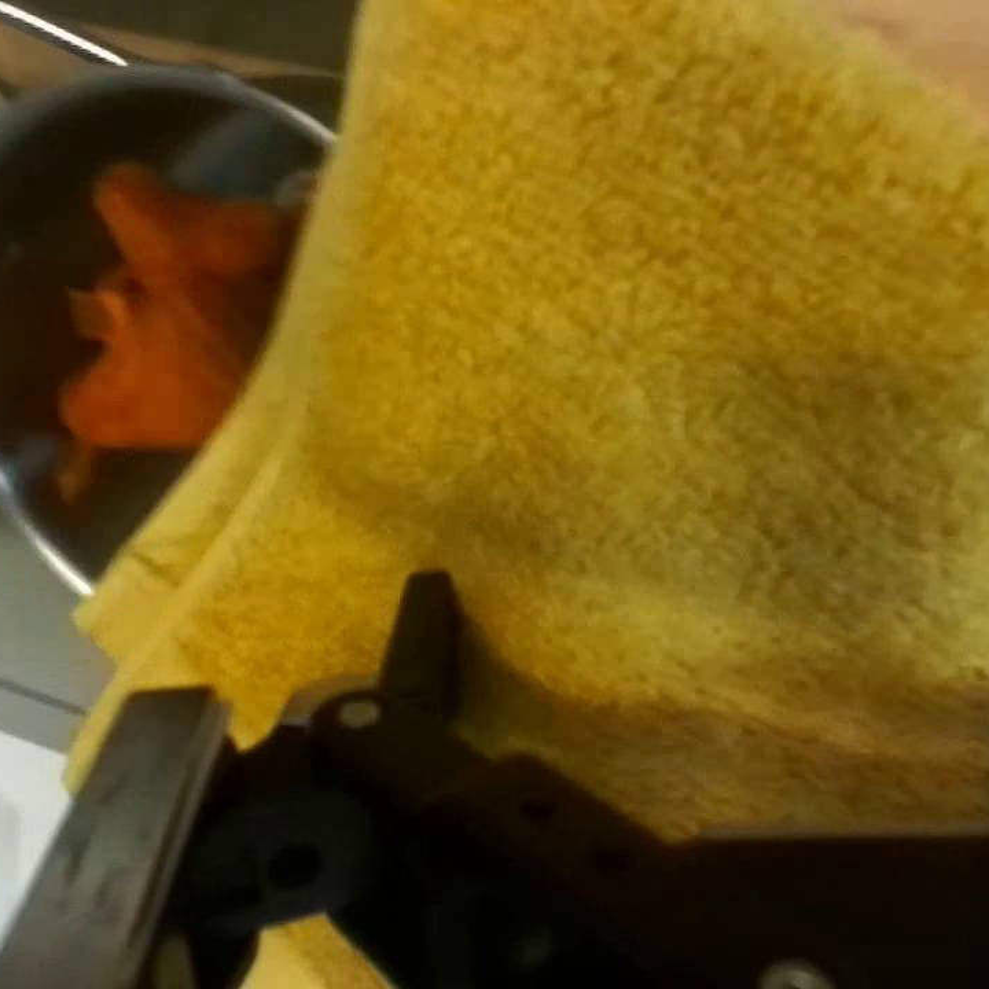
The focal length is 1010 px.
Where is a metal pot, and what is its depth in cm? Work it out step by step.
Location: (228, 132)
Endpoints: (14, 520), (123, 54)
Apparent size = sqrt((123 - 14)**2 + (520 - 54)**2) = 479 px
Physical size ~ 10.5 cm
Distance from the camera = focal length * physical size / apparent size = 1010 * 10.5 / 479 = 22.1 cm
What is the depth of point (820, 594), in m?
0.130
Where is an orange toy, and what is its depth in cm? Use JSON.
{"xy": [210, 258], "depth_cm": 21.4}
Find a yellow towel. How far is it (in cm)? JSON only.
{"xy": [822, 434], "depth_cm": 12.7}
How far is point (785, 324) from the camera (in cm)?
12.5
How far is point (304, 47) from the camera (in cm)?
22.7
